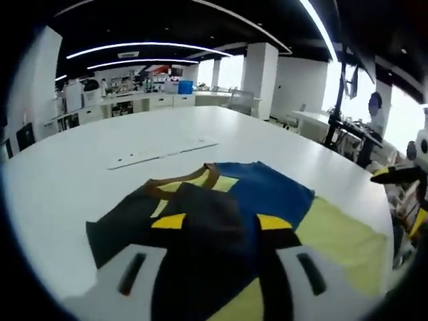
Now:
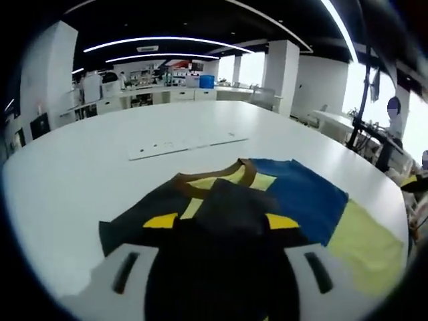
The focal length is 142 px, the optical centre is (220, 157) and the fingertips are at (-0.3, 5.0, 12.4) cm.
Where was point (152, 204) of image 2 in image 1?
[129, 206]
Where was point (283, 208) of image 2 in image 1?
[242, 209]
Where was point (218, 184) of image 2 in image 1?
[183, 187]
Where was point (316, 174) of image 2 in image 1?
[280, 174]
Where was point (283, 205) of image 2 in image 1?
[243, 206]
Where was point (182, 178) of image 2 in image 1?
[153, 183]
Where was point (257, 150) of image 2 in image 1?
[228, 154]
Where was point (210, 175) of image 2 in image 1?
[177, 180]
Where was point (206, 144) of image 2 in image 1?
[176, 151]
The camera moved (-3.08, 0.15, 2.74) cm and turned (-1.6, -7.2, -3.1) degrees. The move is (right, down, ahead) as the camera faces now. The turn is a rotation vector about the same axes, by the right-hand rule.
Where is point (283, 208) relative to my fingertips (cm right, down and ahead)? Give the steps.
Match in image 1: (242, 209)
Lens distortion: too large to triangulate
Estimated depth ~ 16.7 cm
Right of the camera ~ 8.6 cm
Down from the camera ~ 6.8 cm
Offset = (right, down, depth) - fingertips = (8.6, 6.8, 16.7) - (-0.3, 5.0, 12.4) = (8.9, 1.8, 4.3) cm
Between the fingers? no
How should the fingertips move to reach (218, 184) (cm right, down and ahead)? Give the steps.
Match in image 1: (183, 187)
Lens distortion: too large to triangulate
Estimated depth ~ 19.4 cm
Right of the camera = (x - centre x) * depth / focal length = (218 - 220) * 19.4 / 142 = -0.3 cm
Down from the camera = (y - centre y) * depth / focal length = (184 - 157) * 19.4 / 142 = 3.7 cm
Offset = (right, down, depth) - fingertips = (-0.3, 3.7, 19.4) - (-0.3, 5.0, 12.4) = (0.0, -1.3, 7.0) cm
Between the fingers? no
